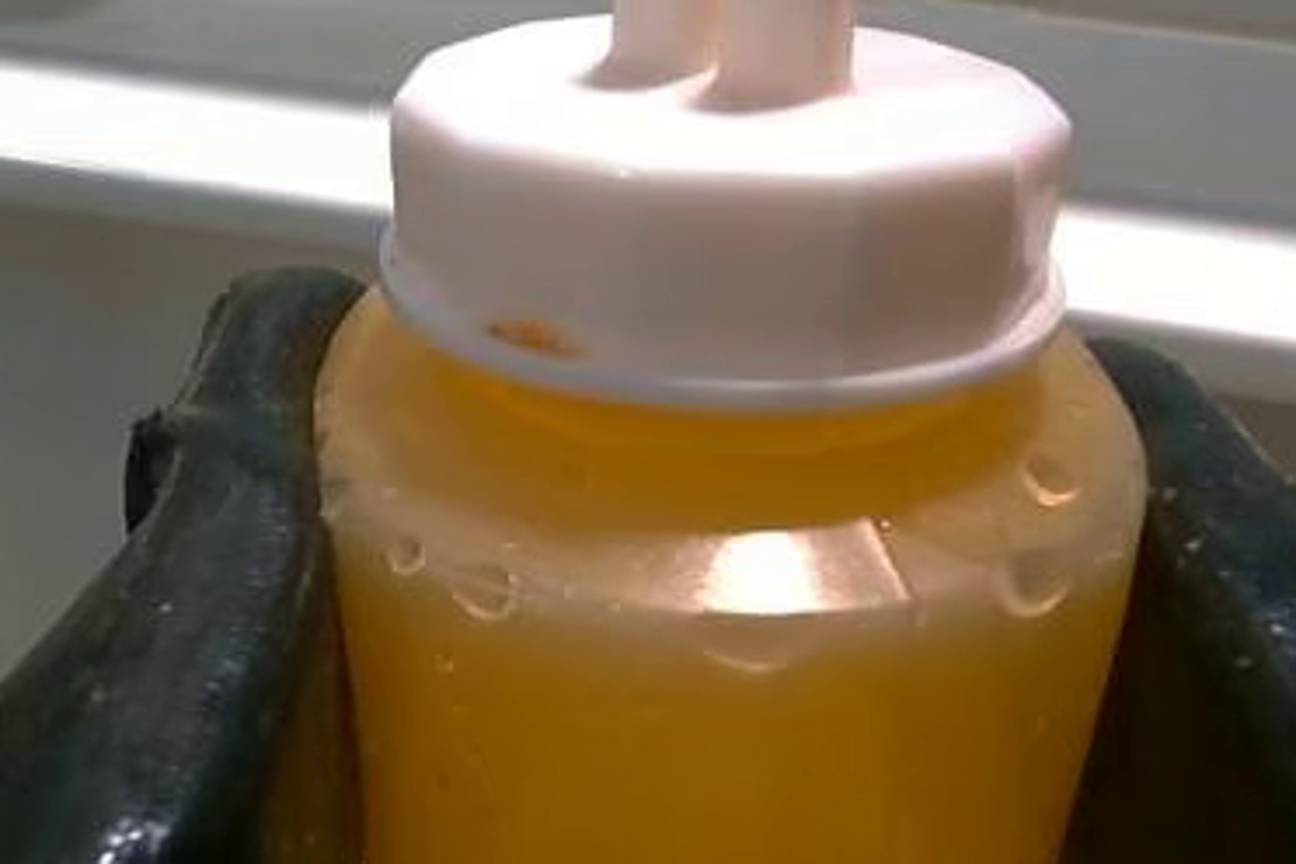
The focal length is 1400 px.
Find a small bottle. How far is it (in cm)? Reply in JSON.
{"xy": [736, 468], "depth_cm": 6.2}
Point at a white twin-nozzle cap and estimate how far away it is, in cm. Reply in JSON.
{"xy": [719, 193], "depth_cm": 5.7}
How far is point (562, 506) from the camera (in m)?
0.06
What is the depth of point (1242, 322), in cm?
16.5
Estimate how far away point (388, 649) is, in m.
0.07
